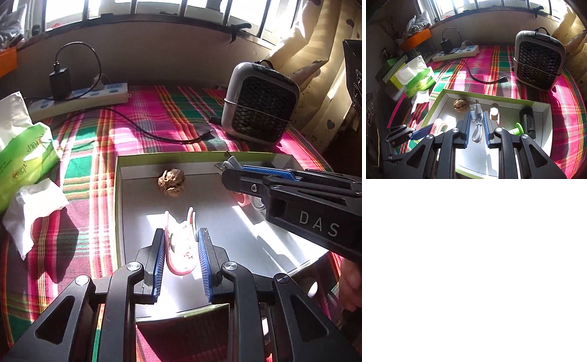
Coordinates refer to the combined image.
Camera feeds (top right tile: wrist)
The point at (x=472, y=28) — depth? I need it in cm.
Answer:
approximately 38.3 cm
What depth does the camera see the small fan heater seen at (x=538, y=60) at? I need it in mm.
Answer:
approximately 124 mm
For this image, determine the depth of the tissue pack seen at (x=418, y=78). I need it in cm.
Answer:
approximately 25.8 cm
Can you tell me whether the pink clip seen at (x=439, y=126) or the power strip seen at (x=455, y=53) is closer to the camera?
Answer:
the pink clip
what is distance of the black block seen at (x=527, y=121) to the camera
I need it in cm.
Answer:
approximately 11.9 cm
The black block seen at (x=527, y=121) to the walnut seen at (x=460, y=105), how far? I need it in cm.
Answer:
approximately 13.1 cm
